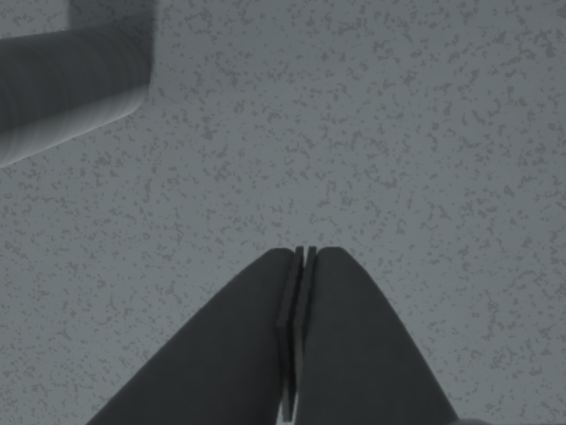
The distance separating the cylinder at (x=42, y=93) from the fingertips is 7 centimetres.
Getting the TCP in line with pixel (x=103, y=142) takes 7 centimetres left and 1 centimetre up.
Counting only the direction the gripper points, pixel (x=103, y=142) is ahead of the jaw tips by 8 centimetres.
